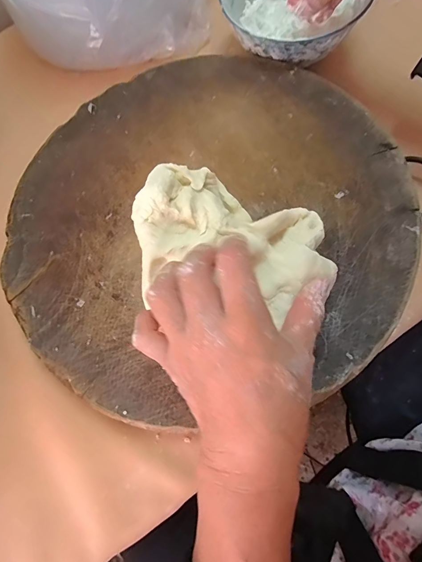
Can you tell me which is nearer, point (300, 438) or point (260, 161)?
point (300, 438)

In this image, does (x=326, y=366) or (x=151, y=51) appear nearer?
(x=326, y=366)

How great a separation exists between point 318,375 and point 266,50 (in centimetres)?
31.0

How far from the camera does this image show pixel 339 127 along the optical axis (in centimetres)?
31.9

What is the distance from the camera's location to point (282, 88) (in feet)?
1.111

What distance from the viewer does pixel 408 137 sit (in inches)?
14.29

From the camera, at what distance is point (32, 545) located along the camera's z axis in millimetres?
260

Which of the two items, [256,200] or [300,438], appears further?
[256,200]

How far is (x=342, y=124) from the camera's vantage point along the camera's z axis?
0.319 metres

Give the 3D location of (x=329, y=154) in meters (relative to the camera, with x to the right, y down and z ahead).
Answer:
(0.105, -0.112, 0.311)

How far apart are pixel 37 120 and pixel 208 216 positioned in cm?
32.6

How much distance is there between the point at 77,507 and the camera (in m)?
0.264

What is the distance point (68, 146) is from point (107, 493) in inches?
12.63

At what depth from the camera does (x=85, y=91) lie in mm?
426

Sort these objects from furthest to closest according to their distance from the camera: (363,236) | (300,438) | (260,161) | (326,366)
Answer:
(260,161) > (363,236) > (326,366) > (300,438)

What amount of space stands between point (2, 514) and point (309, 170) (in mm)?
393

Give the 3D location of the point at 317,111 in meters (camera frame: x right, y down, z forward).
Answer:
(0.099, -0.158, 0.328)

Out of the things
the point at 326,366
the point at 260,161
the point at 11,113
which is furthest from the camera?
the point at 11,113

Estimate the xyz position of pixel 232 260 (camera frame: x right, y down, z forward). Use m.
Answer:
(0.011, -0.010, 0.178)

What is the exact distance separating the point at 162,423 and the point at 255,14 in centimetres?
43.1

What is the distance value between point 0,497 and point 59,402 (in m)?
0.089

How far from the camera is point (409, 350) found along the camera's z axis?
388 millimetres

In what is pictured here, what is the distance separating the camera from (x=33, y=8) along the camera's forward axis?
14.49 inches
